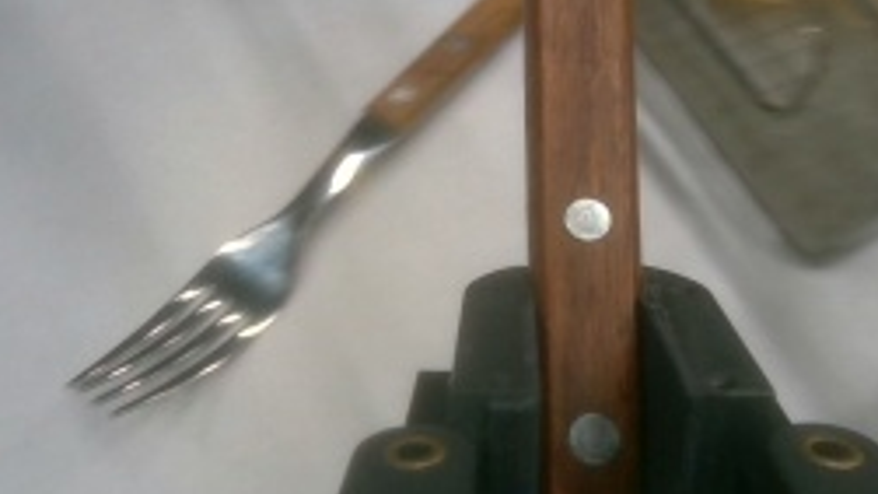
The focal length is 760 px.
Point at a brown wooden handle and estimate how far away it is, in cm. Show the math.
Position in the image: (582, 155)
Endpoints: (531, 188), (640, 186)
Size in pixels = √((640 − 531)² + (188 − 186)²) = 109 px
Physical size ≈ 1.3 cm
Distance = focal length × physical size / size in pixels = 760 × 1.3 / 109 = 9.1 cm
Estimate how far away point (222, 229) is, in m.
0.210
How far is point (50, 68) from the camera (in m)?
0.227
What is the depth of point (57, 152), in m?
0.215
